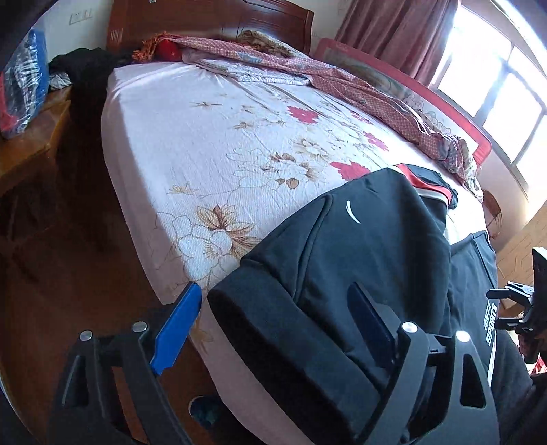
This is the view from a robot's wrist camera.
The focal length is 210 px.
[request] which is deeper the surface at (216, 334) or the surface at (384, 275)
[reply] the surface at (384, 275)
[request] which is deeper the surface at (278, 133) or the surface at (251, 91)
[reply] the surface at (251, 91)
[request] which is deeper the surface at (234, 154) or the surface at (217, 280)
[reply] the surface at (234, 154)
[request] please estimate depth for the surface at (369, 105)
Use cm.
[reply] roughly 80.8 centimetres
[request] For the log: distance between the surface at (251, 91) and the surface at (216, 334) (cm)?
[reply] roughly 61.4 centimetres
